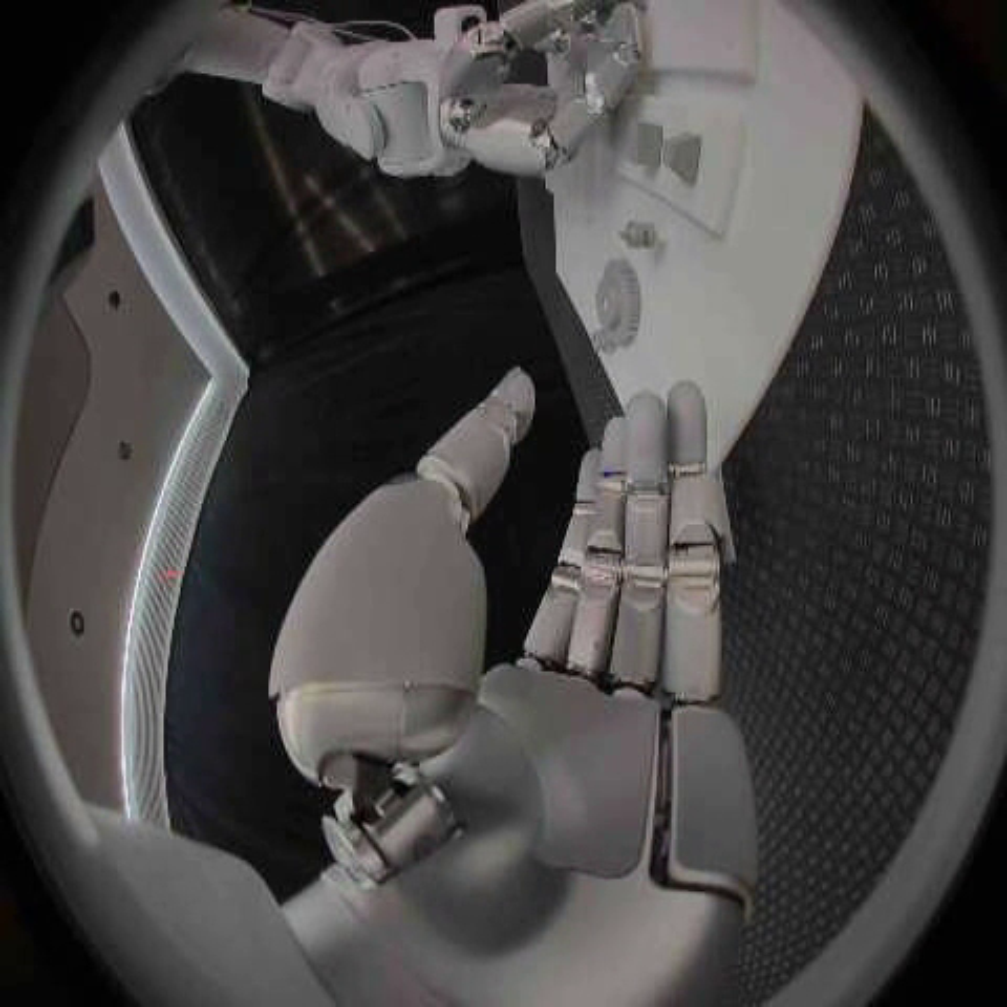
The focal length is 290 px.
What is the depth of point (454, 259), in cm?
129.1
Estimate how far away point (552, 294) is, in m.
0.438
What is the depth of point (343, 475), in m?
1.005
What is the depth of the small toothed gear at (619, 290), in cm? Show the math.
Physical size: about 6.3 cm
Edges: (614, 348), (623, 258)
Size in the image = sqrt((623 - 614)^2 + (348 - 258)^2) = 90 px
Distance from the camera = focal length * physical size / size in the image = 290 * 6.3 / 90 = 20.3 cm
